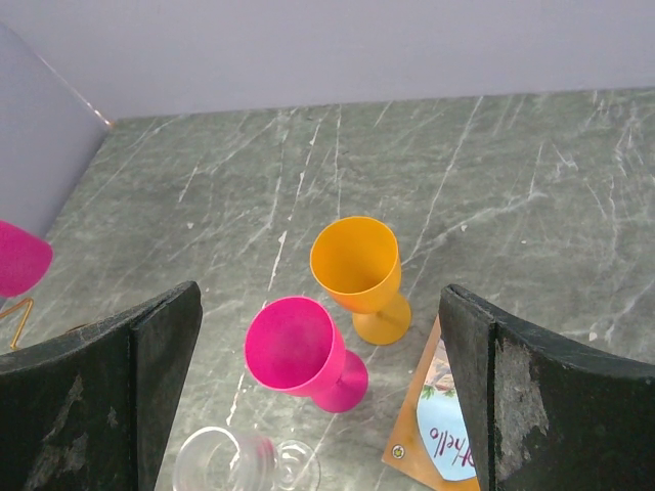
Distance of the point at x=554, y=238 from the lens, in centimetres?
50.2
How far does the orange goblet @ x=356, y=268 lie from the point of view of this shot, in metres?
0.442
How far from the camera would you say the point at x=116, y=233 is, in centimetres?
71.7
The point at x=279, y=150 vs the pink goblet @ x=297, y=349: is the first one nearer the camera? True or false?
False
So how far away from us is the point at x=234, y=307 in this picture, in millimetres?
574
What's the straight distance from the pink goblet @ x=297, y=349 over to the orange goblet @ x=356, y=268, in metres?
0.106
